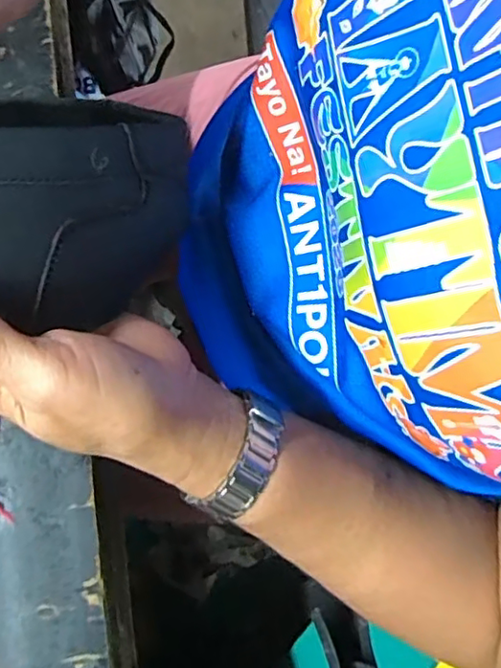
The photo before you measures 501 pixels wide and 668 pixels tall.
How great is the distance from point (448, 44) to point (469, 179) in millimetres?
45

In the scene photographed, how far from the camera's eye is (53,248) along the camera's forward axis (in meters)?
0.22

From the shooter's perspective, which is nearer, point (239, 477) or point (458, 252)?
point (458, 252)

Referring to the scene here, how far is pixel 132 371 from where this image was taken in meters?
0.22

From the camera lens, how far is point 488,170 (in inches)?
7.62

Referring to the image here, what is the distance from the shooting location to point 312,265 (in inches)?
11.38

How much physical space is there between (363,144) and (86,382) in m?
0.14

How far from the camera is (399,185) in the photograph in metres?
0.22

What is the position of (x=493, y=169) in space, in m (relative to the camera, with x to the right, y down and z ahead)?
(0.077, -0.053, 0.192)

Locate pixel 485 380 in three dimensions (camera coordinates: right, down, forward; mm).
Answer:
(76, 14, 205)

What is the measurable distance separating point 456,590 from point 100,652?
0.18m

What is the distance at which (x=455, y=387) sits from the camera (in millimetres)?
216

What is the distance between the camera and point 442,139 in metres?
0.20

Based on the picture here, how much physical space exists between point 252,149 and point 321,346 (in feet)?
0.36

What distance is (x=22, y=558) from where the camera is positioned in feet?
1.06

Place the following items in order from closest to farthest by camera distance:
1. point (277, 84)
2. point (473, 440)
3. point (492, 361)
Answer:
1. point (492, 361)
2. point (473, 440)
3. point (277, 84)

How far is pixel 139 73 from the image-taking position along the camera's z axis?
75.9cm

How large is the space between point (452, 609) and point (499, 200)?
18.8 cm

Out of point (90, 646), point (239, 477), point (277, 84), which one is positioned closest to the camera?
point (239, 477)

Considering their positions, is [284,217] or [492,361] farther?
[284,217]

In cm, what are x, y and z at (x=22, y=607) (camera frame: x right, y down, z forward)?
(-12.1, 14.4, 32.0)
